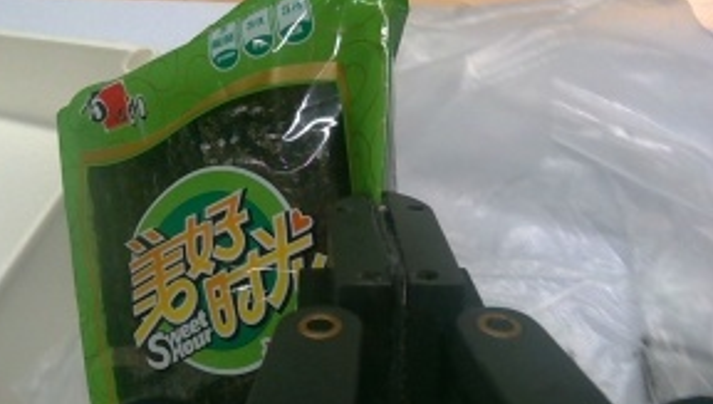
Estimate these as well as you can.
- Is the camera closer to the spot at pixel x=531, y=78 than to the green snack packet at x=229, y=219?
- No
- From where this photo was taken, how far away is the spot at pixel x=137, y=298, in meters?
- 0.14 m
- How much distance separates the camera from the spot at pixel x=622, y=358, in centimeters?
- 21 cm
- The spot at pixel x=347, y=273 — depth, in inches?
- 3 in
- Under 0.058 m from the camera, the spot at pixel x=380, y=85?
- No
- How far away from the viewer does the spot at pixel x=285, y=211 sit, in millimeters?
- 118 mm
